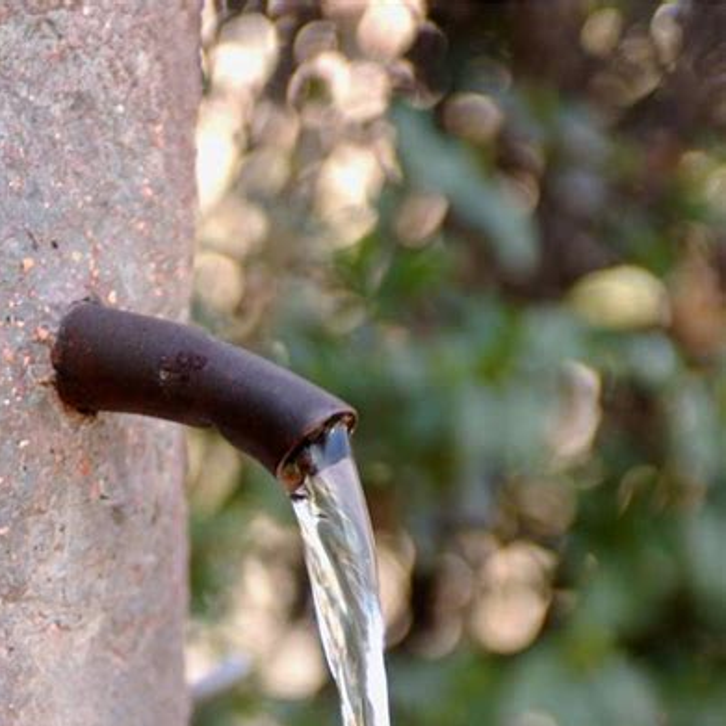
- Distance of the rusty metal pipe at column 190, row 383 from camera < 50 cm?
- no
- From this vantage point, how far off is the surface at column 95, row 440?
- 98.1 cm
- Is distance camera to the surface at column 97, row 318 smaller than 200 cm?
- yes
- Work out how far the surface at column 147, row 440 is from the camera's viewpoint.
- 102.2 cm
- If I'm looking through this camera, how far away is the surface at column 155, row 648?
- 104.7 cm
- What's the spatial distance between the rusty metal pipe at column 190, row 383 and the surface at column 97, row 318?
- 3.8 cm
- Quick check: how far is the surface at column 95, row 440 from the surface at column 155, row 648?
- 9.5 cm
